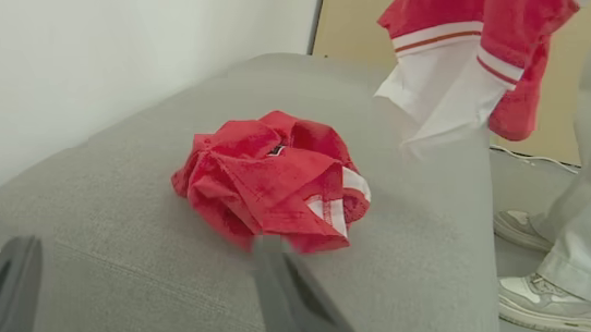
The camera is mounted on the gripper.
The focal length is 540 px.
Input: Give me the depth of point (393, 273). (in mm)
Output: 502 millimetres
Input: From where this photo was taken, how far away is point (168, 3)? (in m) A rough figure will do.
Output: 0.89 metres
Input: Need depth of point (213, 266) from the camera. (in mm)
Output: 472 millimetres
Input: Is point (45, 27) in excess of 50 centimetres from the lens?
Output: yes
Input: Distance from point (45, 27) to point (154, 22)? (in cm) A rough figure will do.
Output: 27 centimetres
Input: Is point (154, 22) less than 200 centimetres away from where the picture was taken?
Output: yes
